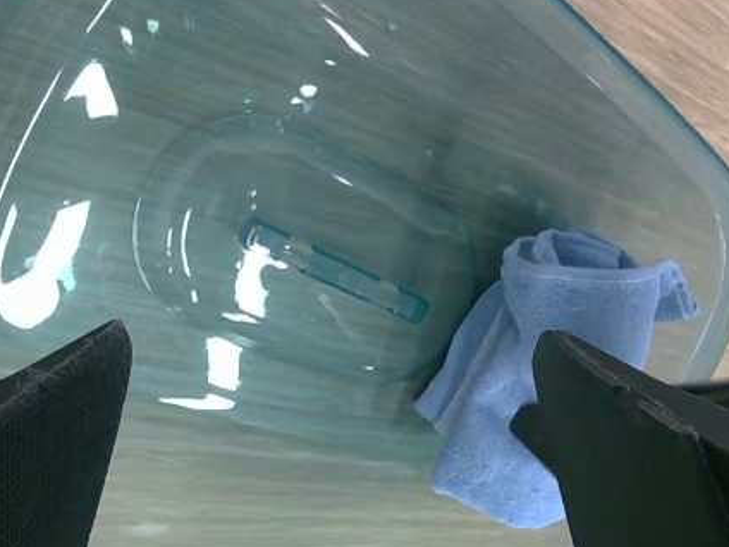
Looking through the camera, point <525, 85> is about 33.2 centimeters away.
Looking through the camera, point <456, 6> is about 30.1 centimeters away.
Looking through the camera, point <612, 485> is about 11.0 centimeters away.
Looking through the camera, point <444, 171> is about 32.7 centimeters away.
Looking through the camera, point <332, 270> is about 31.7 centimeters away.
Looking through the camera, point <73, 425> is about 11.5 centimeters away.
